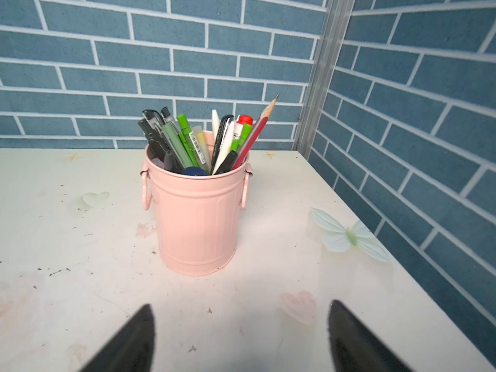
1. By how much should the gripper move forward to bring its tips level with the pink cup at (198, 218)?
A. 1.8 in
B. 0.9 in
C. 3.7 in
C
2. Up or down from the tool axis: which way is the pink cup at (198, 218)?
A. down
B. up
A
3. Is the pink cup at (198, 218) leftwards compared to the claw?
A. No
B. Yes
B
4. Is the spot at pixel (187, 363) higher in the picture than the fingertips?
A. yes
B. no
B
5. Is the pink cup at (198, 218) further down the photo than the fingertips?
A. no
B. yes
A
